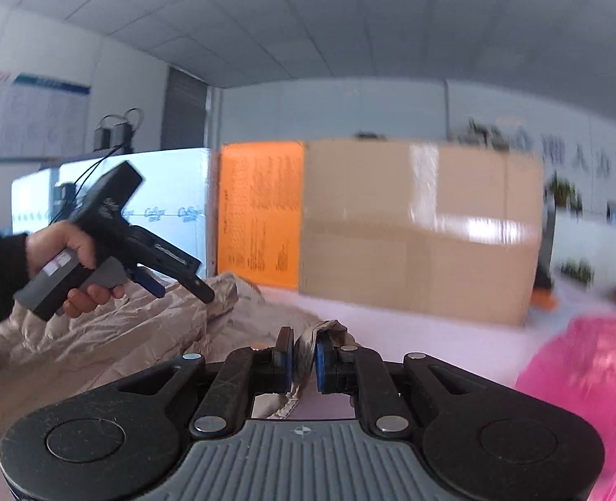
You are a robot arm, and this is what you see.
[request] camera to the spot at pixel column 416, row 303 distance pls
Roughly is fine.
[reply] 50 centimetres, roughly.
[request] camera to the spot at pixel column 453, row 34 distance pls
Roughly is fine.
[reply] 226 centimetres, roughly.
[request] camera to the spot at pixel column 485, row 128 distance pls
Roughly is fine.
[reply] 323 centimetres, roughly.
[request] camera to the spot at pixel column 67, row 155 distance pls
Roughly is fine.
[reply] 213 centimetres, roughly.
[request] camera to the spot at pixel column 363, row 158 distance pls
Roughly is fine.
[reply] 50 centimetres, roughly.
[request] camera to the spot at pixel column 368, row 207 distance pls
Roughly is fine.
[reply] 51 centimetres, roughly.
